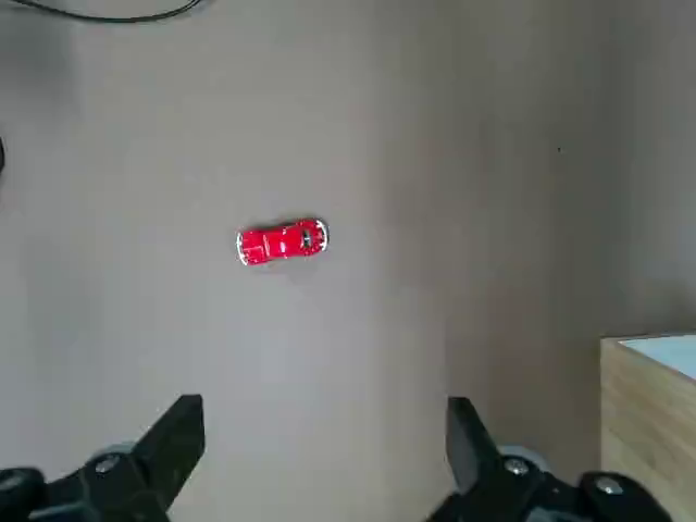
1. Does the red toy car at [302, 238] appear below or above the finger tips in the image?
In the image, the red toy car at [302, 238] is above the finger tips.
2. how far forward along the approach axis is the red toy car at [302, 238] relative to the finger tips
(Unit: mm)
About 384 millimetres, forward only.
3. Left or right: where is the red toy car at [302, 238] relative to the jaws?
Confirmed: left.
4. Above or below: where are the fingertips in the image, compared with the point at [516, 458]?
The fingertips appear above the point at [516, 458] in the image.
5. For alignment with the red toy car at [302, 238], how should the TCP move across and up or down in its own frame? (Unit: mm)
Go 58 millimetres to the left and 38 millimetres up.
